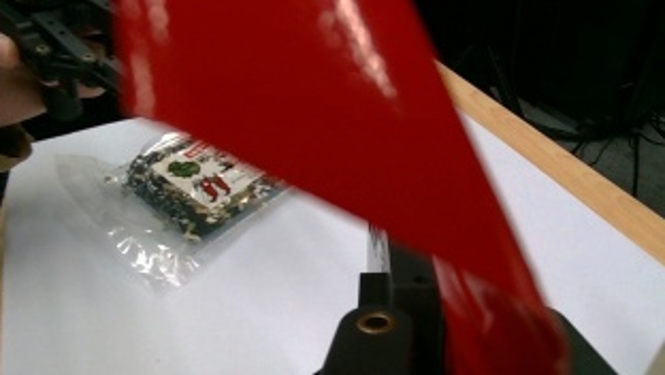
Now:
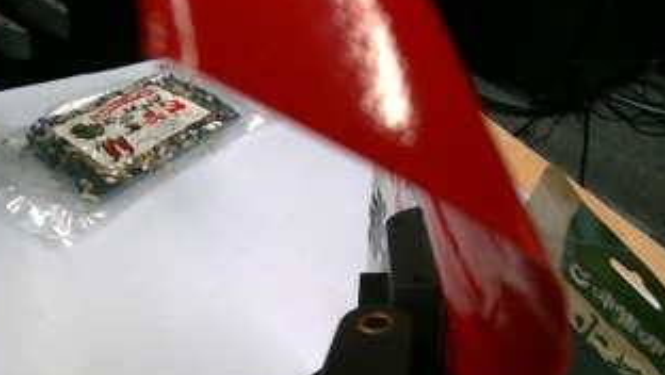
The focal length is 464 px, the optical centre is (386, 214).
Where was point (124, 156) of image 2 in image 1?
[221, 195]
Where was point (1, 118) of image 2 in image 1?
[98, 154]
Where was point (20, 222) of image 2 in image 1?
[129, 263]
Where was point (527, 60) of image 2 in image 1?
[575, 85]
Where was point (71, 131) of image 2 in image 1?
[168, 169]
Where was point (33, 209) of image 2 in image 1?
[140, 251]
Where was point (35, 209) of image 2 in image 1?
[142, 251]
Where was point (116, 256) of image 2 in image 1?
[223, 300]
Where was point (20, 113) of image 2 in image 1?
[115, 150]
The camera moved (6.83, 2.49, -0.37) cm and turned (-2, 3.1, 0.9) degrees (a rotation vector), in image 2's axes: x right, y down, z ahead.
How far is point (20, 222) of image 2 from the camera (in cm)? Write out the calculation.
In image 1: (129, 263)
Lens distortion: small
With the camera's turn undone = (129, 263) rotated by (2, -3.1, -0.9) degrees = (97, 252)
Shift in x = 97 - 20 = 77 px
Pixels from centre = 97 - 386 = -289 px
Depth = (focal length * move right - pixels from centre * move ahead) / shift = (464 * 6.83 - (-289) * (-0.37)) / 77 = (3169.12 - 106.93) / 77 = 3062.19 / 77 = 39.8 cm
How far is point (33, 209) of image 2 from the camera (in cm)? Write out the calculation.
In image 1: (140, 251)
Lens distortion: small
With the camera's turn undone = (140, 251) rotated by (2, -3.1, -0.9) degrees = (108, 240)
Shift in x = 108 - 33 = 75 px
Pixels from centre = 108 - 386 = -278 px
Depth = (focal length * move right - pixels from centre * move ahead) / shift = (464 * 6.83 - (-278) * (-0.37)) / 75 = (3169.12 - 102.86) / 75 = 3066.26 / 75 = 40.9 cm
